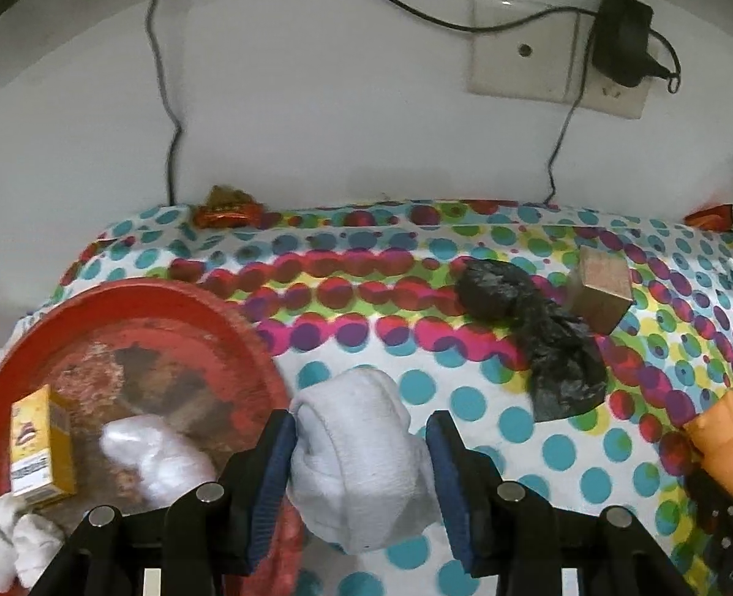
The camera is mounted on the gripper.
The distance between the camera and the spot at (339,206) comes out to 366 mm.
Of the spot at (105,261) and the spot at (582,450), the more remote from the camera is the spot at (105,261).
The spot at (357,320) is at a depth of 272 mm.
